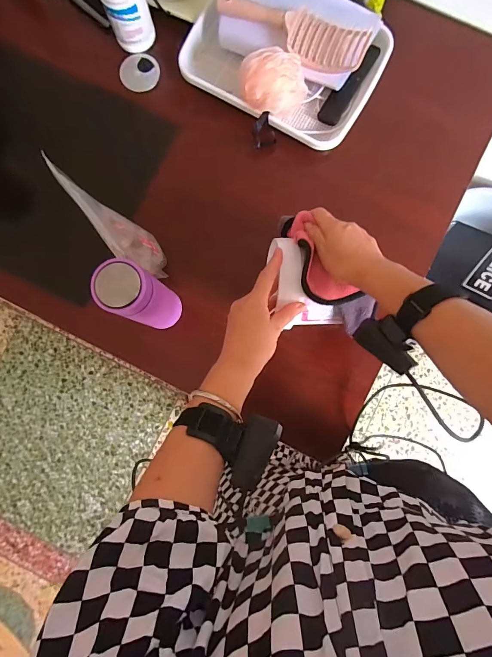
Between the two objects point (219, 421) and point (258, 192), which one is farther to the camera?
point (258, 192)

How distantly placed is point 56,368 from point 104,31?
1.09 metres

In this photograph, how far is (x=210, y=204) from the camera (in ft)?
1.96

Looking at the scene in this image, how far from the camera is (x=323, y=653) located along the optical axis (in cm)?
18.2

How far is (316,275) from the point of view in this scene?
437 mm

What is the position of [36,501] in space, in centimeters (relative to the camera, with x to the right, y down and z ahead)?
(-79.3, 65.2, 129.5)

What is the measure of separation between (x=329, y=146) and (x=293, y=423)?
18.63 inches

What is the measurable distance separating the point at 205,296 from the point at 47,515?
1.21 meters

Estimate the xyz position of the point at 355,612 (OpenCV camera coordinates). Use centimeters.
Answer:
(6.4, 16.6, 19.9)

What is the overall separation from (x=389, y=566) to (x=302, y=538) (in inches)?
2.50

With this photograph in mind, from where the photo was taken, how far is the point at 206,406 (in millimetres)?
339

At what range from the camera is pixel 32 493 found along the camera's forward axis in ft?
4.25

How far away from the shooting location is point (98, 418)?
4.277ft

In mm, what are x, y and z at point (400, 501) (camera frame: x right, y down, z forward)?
(144, 161, 317)

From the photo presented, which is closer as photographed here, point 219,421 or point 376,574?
point 376,574

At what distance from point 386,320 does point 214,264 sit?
1.143 ft

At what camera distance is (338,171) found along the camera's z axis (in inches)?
22.68

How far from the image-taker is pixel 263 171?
596 mm

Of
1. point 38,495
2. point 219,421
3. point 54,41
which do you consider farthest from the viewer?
point 38,495

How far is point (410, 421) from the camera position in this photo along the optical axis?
1.31m

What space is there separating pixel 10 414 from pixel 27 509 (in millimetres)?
364

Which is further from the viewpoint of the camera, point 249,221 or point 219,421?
point 249,221

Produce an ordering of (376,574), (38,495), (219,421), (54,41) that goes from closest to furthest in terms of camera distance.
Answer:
1. (376,574)
2. (219,421)
3. (54,41)
4. (38,495)
